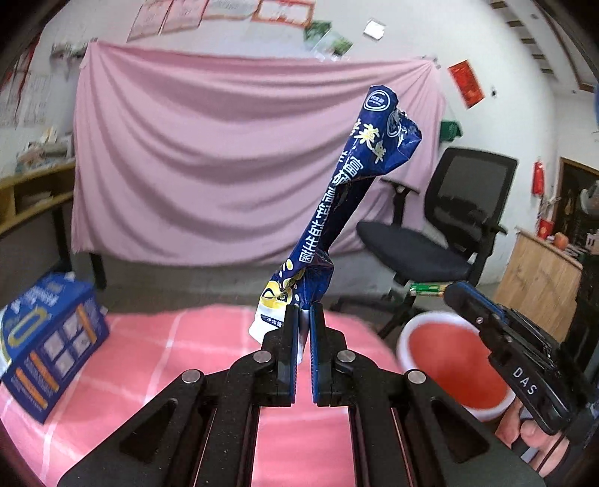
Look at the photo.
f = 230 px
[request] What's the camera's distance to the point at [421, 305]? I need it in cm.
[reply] 130.4 centimeters
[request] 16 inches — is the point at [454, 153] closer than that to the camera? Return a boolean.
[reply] false
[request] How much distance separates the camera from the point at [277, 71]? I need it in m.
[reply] 0.753 meters
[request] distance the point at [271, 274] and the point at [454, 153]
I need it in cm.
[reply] 115.3 centimeters
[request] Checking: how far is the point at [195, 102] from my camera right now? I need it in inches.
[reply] 28.8 inches
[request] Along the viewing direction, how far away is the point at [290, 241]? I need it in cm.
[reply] 104.7 centimeters
